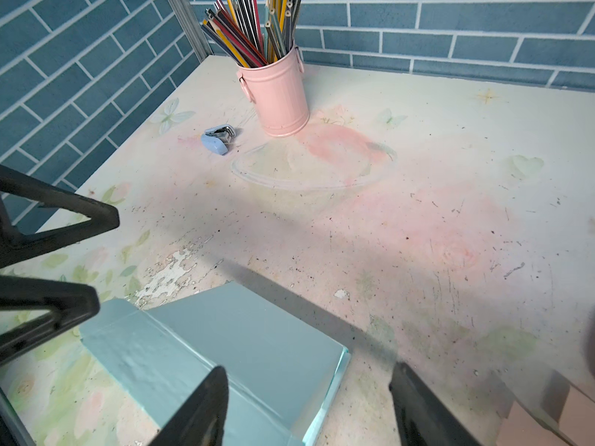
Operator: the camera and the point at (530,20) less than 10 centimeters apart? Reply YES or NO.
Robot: NO
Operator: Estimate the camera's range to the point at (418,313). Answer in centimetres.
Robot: 26.6 centimeters
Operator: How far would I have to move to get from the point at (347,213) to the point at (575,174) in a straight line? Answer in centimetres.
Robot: 28.1 centimeters
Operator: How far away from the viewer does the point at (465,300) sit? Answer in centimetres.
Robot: 26.1 centimeters
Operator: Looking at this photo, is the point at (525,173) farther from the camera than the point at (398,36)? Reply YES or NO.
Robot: NO
